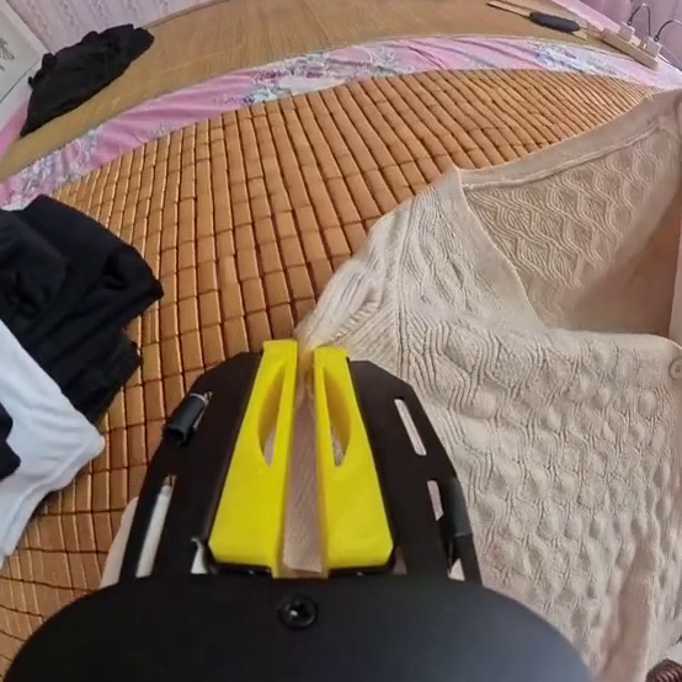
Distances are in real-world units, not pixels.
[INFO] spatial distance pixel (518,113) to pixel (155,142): 63.9 cm.
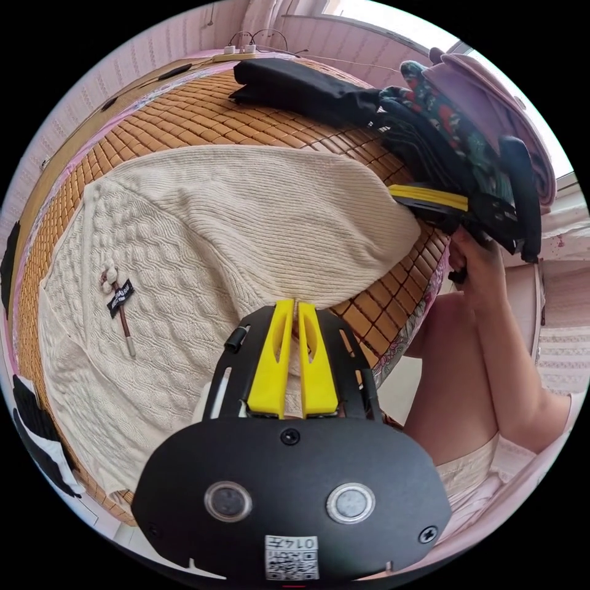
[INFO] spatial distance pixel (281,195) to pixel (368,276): 14.3 cm.
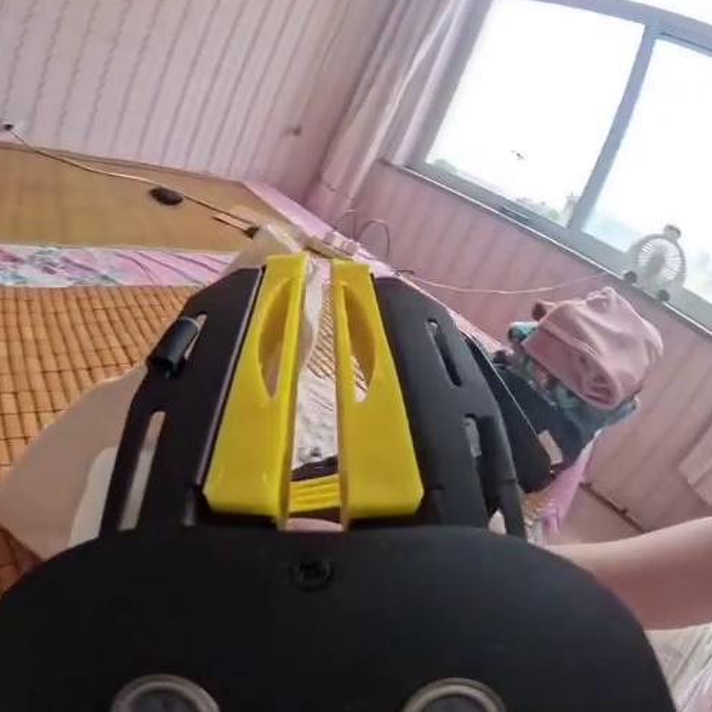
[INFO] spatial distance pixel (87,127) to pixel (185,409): 200.6 cm.
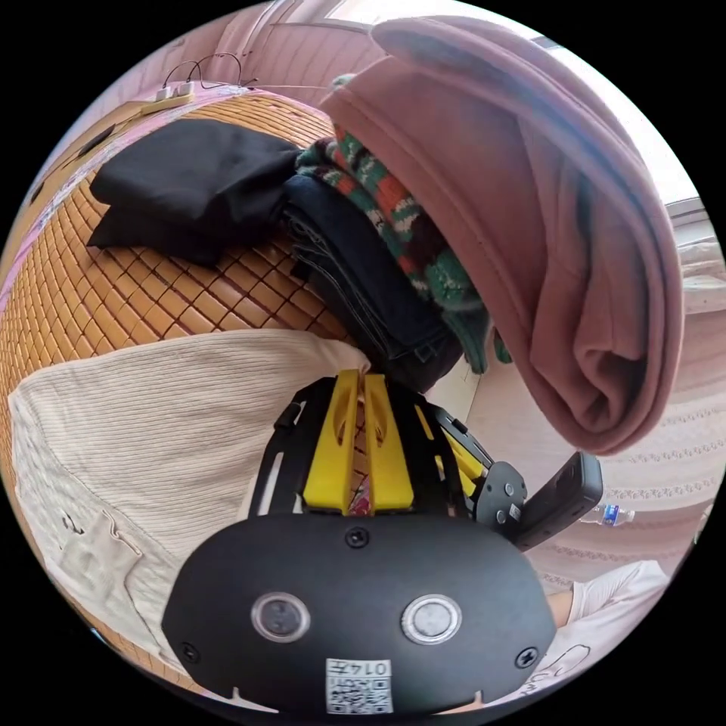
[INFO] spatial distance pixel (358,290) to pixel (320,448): 12.8 cm.
